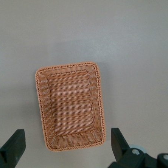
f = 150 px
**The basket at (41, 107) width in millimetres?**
roughly 243 millimeters

